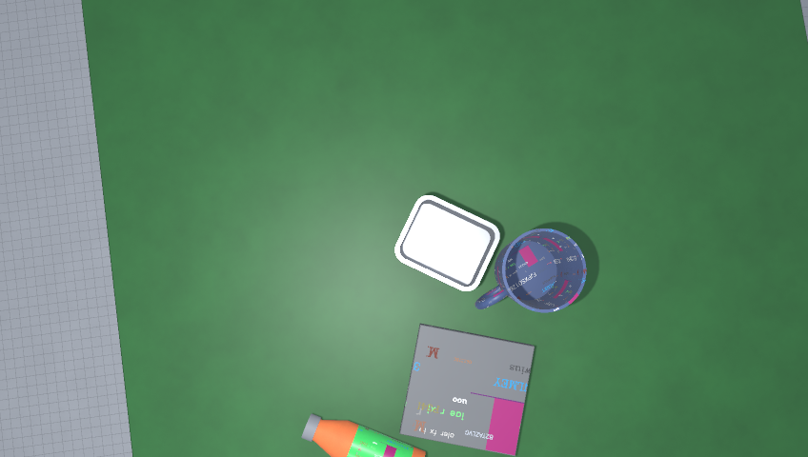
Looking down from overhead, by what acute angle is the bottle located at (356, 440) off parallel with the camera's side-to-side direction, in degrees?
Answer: 21
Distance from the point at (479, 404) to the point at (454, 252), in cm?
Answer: 18.5
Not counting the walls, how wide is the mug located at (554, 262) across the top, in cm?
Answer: 8.5
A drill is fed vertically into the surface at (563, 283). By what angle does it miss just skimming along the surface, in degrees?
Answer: 3
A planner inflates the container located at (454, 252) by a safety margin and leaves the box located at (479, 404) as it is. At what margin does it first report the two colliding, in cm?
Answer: 4.9
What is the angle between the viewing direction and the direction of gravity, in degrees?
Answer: 4
